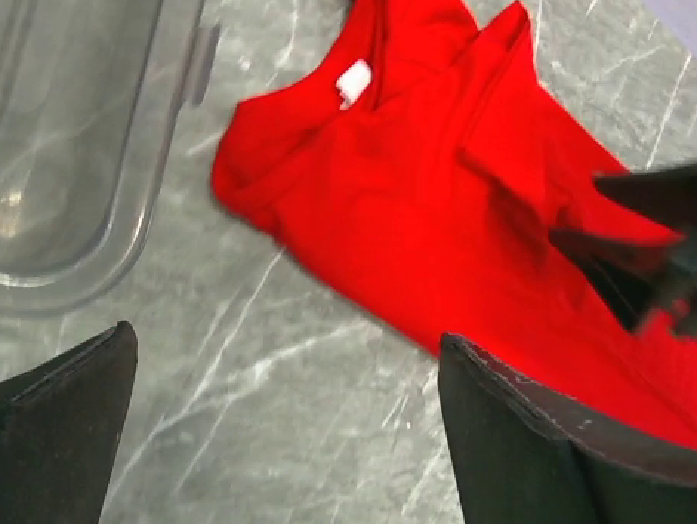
(1) the depth at the surface at (668,74)? Answer in a sentence.
Solution: Along the camera's viewing axis, the surface at (668,74) is 60.9 centimetres out.
(2) the depth at the surface at (330,455)? Answer in a sentence.
Solution: Along the camera's viewing axis, the surface at (330,455) is 36.0 centimetres out.
(3) the depth at the surface at (529,518)? Answer in a sentence.
Solution: Along the camera's viewing axis, the surface at (529,518) is 9.0 centimetres out.
(4) the depth at the surface at (466,394)? Answer in a sentence.
Solution: Along the camera's viewing axis, the surface at (466,394) is 12.6 centimetres out.
(5) the depth at the surface at (370,469)? Answer in a sentence.
Solution: Along the camera's viewing axis, the surface at (370,469) is 37.8 centimetres out.
